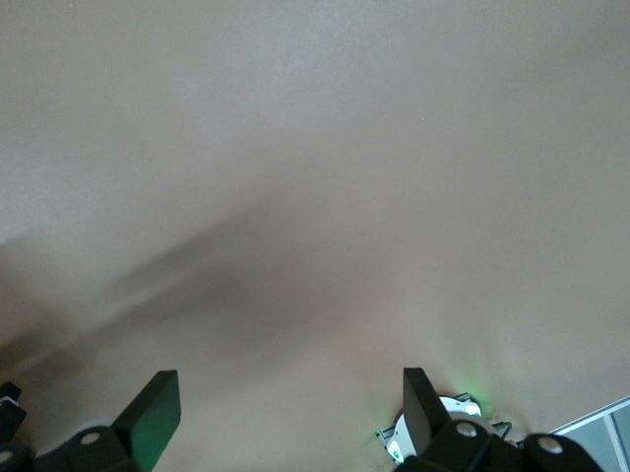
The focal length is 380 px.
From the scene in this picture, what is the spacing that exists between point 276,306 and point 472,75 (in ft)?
1.447

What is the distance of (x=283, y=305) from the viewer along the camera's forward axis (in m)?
0.607

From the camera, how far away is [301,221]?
0.563 meters

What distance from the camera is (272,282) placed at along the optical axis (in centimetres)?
59.1

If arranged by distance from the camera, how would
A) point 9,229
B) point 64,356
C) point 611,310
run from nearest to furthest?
point 9,229 → point 64,356 → point 611,310

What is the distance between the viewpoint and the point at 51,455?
4.22 inches

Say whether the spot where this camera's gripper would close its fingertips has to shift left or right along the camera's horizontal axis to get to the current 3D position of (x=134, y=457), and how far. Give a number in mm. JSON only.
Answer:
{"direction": "left", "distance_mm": 46}

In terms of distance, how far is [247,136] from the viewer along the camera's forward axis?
1.687 feet

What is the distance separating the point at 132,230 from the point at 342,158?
0.315 metres

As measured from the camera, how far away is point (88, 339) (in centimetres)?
59.1

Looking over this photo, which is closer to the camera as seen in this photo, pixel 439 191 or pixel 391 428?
pixel 439 191

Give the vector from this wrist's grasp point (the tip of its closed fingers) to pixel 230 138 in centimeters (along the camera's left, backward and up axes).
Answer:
(10.6, -34.9, 19.4)

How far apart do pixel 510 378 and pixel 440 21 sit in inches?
24.47

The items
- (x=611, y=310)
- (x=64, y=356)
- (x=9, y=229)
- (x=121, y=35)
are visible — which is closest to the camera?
(x=121, y=35)

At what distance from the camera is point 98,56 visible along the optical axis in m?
0.464

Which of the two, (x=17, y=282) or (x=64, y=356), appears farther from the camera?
(x=64, y=356)

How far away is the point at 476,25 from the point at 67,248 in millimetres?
640

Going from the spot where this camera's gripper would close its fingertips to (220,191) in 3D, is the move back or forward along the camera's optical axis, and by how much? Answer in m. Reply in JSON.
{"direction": "forward", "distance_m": 0.371}

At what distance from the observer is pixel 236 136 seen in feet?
1.682

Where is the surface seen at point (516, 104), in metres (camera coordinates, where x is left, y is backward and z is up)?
(-0.282, -0.536, 0.189)

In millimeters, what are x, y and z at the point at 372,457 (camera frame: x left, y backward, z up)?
(-108, -742, -433)

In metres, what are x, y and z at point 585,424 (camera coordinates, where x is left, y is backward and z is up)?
(-0.543, -0.766, -0.380)

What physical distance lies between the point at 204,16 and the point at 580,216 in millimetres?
627

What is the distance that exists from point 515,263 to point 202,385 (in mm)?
562

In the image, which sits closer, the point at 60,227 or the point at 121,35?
the point at 121,35

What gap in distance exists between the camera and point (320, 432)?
0.705 meters

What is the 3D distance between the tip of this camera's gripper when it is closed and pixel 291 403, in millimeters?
565
